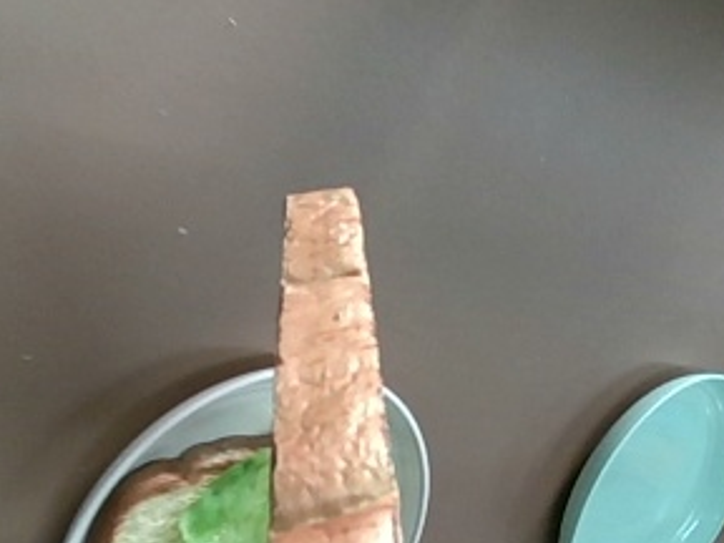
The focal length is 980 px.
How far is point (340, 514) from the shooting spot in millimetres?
132

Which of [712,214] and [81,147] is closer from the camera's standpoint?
[81,147]

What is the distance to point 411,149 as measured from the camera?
0.451m

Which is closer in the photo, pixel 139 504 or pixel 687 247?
pixel 139 504

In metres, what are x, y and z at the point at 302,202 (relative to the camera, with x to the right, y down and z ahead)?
(-0.012, -0.014, 0.197)

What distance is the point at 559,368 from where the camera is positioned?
576mm

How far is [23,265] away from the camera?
362 mm

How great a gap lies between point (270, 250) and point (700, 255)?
329 millimetres

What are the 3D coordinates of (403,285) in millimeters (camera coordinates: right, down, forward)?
(21, 7, 478)

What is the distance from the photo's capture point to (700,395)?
2.153ft

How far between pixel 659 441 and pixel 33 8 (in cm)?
50.4

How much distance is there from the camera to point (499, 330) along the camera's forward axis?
53.2 cm

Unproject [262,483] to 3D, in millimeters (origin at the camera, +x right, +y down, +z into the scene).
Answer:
(-44, 95, 430)

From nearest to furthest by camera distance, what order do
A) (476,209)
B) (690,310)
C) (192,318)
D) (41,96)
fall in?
(41,96), (192,318), (476,209), (690,310)

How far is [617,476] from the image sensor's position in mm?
649

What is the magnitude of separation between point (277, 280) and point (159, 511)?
11.0cm

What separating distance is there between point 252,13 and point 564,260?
0.244 m

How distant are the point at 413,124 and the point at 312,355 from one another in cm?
30.1

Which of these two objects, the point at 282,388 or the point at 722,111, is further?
the point at 722,111

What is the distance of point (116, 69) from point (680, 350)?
1.454 ft

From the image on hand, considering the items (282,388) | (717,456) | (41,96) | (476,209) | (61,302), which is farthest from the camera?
(717,456)

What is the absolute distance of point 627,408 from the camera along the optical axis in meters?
0.637

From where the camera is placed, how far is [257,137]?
40.2 cm
